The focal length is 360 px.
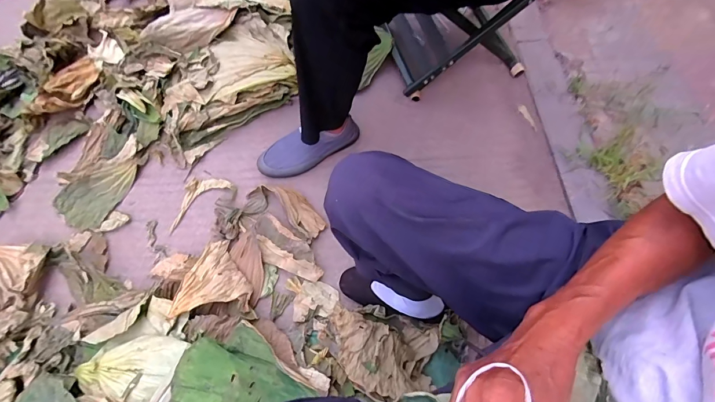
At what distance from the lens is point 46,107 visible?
37.25 inches

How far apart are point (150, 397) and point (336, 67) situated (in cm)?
65.4

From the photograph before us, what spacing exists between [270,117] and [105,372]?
0.670m

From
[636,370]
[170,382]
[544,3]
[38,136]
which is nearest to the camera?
[636,370]

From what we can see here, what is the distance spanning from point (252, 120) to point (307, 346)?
0.607 meters

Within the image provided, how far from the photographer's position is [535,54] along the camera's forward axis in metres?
1.015

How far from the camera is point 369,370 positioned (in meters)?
0.654

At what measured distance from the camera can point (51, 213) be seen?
0.892 meters

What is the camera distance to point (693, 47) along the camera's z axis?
38.42 inches

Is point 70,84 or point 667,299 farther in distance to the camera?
point 70,84

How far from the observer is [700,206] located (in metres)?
0.286

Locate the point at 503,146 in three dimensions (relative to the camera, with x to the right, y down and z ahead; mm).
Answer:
(367, -136, 911)

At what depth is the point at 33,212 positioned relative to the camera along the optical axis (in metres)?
0.892

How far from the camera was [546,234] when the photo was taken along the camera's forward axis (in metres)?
0.388

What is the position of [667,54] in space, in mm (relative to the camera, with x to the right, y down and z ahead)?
(829, -393, 972)

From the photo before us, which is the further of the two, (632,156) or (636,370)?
(632,156)

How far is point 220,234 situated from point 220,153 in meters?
0.249

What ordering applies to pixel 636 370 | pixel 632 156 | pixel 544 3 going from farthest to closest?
pixel 544 3
pixel 632 156
pixel 636 370

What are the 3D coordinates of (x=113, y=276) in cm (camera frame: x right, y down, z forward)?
(-55.3, 17.1, 82.1)

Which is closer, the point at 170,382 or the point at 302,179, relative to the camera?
the point at 170,382

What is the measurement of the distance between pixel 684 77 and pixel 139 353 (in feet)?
4.625

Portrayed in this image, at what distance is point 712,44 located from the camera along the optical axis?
3.167 feet

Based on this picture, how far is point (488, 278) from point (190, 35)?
40.86 inches
